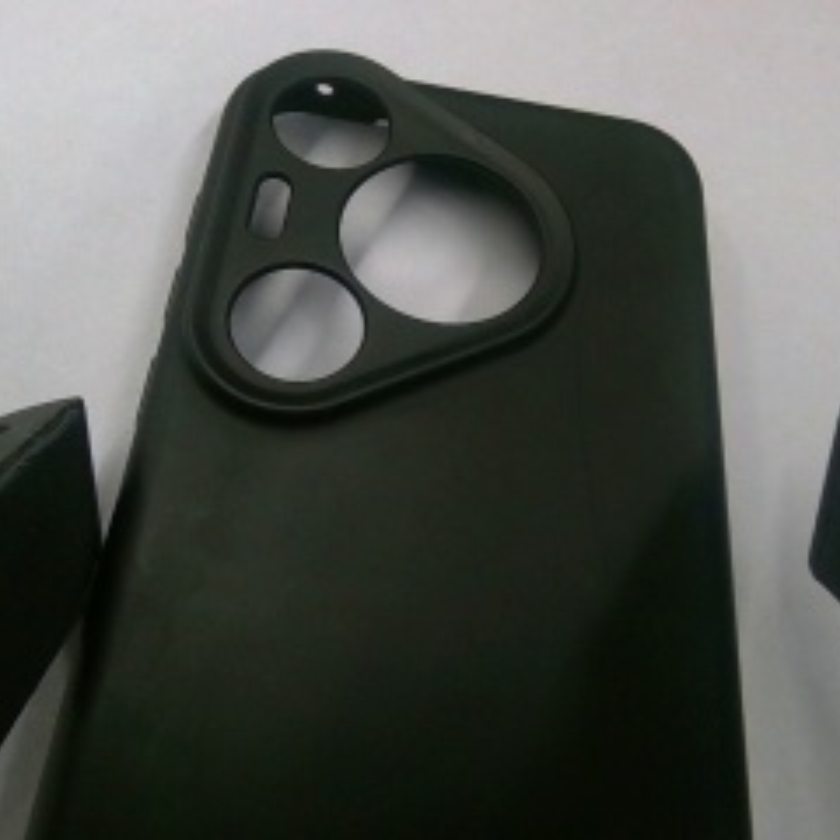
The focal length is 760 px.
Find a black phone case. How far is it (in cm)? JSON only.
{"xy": [414, 617], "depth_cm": 8.8}
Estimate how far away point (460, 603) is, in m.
0.089
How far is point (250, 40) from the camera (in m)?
0.138
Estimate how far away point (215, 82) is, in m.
0.133
